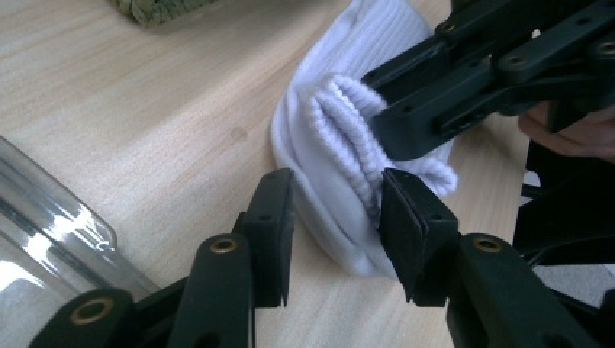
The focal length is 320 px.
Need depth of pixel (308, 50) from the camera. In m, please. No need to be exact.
~0.15m.
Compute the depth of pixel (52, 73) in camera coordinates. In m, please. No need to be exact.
~0.09m.
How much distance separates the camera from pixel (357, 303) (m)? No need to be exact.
~0.12m.
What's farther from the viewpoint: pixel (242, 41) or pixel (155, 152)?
Pixel (242, 41).
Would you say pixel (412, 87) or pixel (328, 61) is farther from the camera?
Pixel (328, 61).
